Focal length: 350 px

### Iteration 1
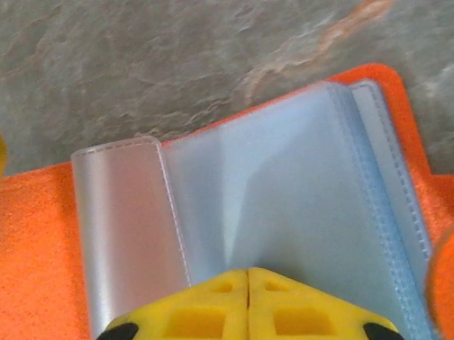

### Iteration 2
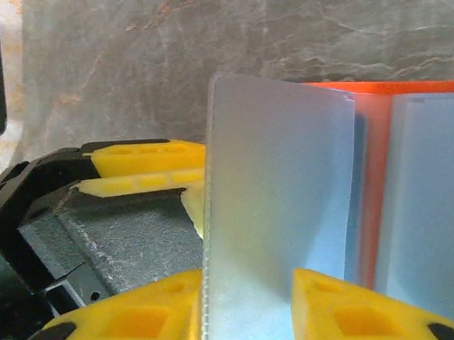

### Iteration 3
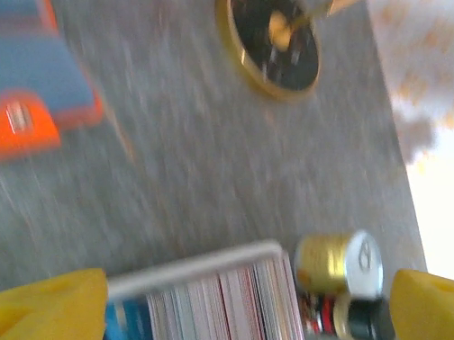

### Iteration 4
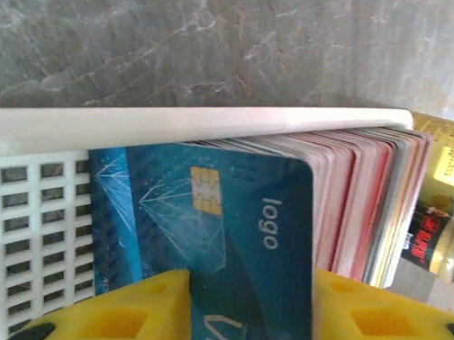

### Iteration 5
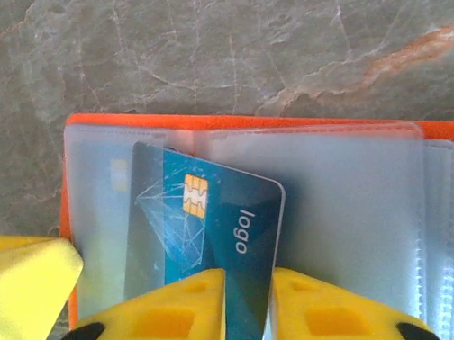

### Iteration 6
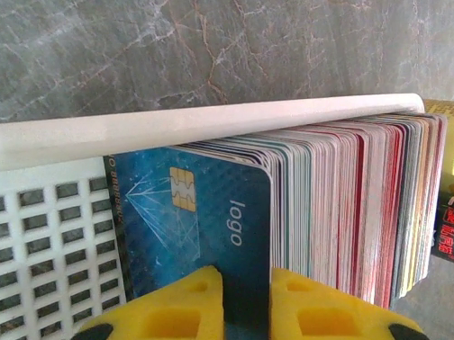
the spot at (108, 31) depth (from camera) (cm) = 11
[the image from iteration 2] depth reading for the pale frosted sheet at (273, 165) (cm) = 9
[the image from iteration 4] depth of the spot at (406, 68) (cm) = 24
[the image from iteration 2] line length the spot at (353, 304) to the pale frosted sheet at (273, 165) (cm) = 4
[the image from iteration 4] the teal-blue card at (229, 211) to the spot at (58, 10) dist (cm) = 7
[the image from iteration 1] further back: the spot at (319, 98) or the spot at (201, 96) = spot at (201, 96)
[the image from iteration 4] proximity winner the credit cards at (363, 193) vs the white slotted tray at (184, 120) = white slotted tray
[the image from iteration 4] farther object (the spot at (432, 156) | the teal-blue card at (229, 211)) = spot at (432, 156)
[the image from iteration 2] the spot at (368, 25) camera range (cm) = 11
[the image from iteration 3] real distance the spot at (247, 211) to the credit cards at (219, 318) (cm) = 12
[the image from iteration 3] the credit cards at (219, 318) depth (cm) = 24
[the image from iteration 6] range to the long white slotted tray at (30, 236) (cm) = 11
